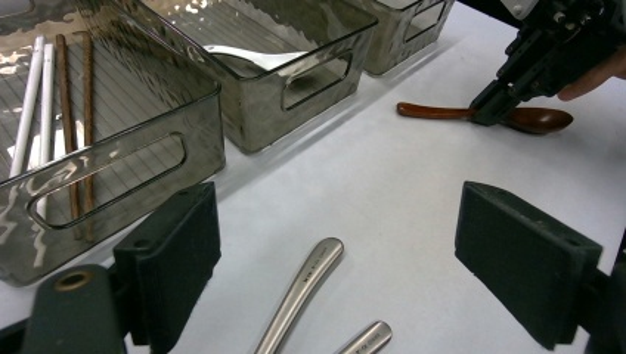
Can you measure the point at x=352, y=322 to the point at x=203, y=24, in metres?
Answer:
approx. 0.366 m
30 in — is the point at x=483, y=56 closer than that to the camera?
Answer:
yes
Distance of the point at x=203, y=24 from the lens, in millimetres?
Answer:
approx. 383 mm
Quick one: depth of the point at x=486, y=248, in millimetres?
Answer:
approx. 85 mm
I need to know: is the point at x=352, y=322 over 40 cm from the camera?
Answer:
no
